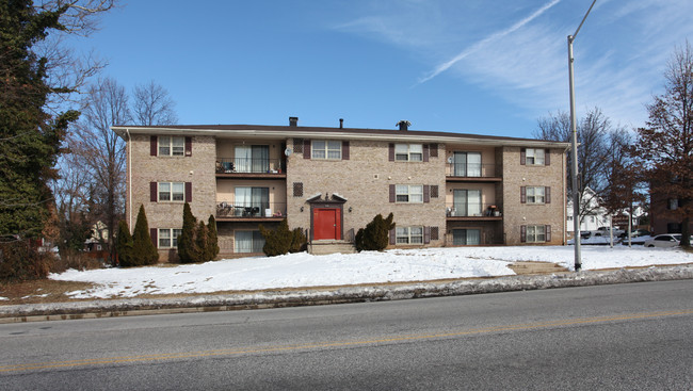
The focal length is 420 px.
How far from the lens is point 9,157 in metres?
12.8

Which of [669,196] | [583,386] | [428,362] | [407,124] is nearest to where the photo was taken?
[583,386]

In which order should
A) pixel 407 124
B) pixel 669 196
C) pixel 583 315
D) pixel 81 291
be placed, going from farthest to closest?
pixel 407 124 > pixel 669 196 > pixel 81 291 > pixel 583 315

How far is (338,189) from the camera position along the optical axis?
2584 cm

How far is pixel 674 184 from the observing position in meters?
20.2

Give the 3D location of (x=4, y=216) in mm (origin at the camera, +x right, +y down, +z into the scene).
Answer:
(-10973, 685, 13523)

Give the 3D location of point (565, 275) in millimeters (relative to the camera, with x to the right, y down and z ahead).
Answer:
(6654, 2428, 12789)

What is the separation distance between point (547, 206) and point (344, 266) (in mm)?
18824

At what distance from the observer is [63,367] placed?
5449 mm

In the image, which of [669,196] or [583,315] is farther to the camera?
[669,196]

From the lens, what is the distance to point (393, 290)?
449 inches

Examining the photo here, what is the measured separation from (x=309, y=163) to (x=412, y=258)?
966cm

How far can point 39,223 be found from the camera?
14359mm

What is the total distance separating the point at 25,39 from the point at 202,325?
11980 mm

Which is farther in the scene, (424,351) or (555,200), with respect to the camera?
(555,200)

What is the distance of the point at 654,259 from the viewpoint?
682 inches

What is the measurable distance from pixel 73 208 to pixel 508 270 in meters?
45.0

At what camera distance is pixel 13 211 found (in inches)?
542

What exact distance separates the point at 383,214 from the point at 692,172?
51.3ft

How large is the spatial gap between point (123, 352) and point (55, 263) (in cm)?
1349

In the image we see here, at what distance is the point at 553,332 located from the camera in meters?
6.47

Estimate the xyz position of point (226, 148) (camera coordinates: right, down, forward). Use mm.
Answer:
(-7418, -2901, 26047)

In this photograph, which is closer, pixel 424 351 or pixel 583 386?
pixel 583 386
